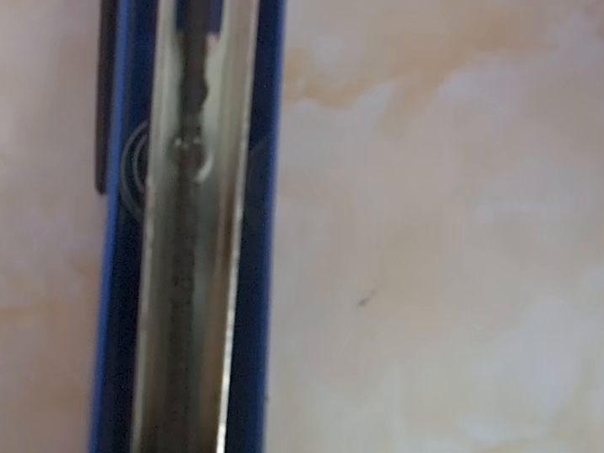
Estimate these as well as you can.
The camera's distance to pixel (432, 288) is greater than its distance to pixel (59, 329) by 1.0 inches.
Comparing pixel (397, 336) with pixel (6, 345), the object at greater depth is pixel (397, 336).
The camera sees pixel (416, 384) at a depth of 4.4 inches.
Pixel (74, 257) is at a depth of 3.6 inches.
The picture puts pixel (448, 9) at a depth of 4.7 inches.
